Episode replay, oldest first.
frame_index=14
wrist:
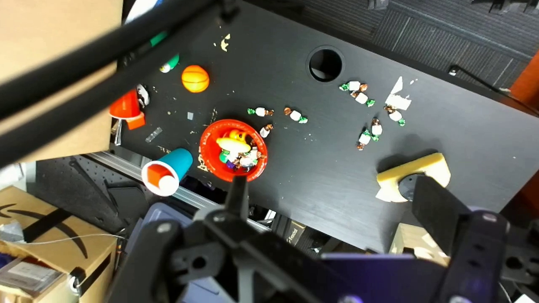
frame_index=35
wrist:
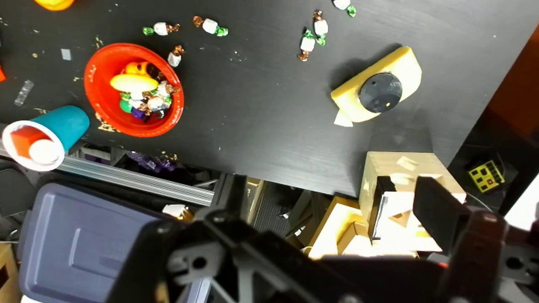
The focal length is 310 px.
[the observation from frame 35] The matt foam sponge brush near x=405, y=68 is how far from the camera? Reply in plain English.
In camera coordinates, the matt foam sponge brush near x=405, y=68 has a depth of 524 mm.
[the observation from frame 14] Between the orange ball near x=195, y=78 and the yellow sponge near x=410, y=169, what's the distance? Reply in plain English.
Going straight from the orange ball near x=195, y=78 to the yellow sponge near x=410, y=169 covers 541 mm.
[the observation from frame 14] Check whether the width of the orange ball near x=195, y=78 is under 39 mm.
no
